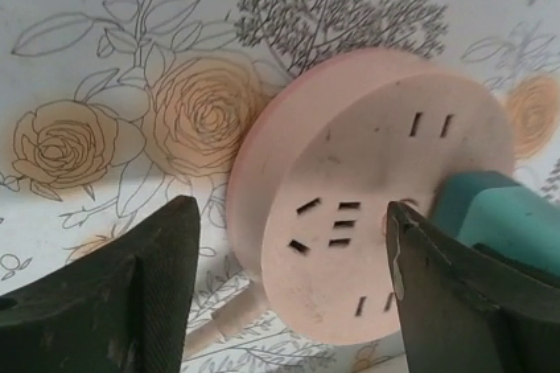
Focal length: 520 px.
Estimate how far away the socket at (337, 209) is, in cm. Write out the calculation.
True span ~ 8.8 cm
Opposite edges: (270, 304), (441, 67)
Span in the image = sqrt((441 - 270)**2 + (304 - 67)**2) = 292 px
Depth = focal length * true span / span in the image = 520 * 8.8 / 292 = 15.7 cm
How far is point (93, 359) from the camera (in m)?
0.074
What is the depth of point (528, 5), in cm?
20.2
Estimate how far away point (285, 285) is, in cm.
15.9
